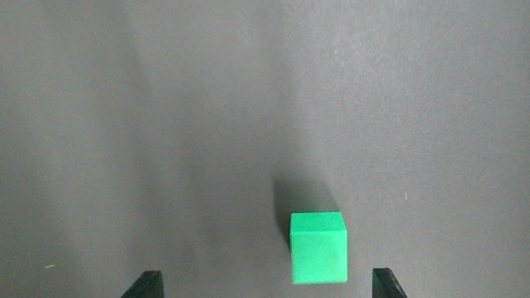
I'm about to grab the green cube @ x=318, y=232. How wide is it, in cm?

3.5 cm.

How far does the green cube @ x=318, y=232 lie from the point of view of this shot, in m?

0.219 m.

